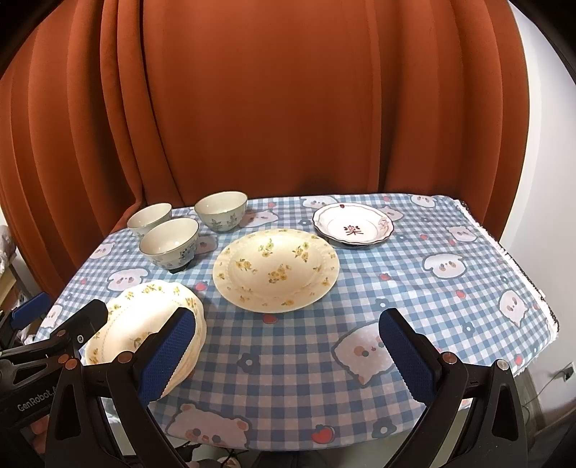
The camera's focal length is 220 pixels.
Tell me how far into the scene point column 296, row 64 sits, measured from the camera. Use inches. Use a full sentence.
Point column 296, row 64 sits 16.0 in from the camera.
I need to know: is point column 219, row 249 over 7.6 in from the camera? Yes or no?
yes
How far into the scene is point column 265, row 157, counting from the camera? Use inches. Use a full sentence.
Measured from the camera, point column 265, row 157 is 22.4 in away.
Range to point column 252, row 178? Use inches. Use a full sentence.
The camera depth at point column 252, row 178 is 23.9 in.
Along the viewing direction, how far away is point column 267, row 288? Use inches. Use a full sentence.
Along the camera's viewing axis, point column 267, row 288 is 13.7 in out.
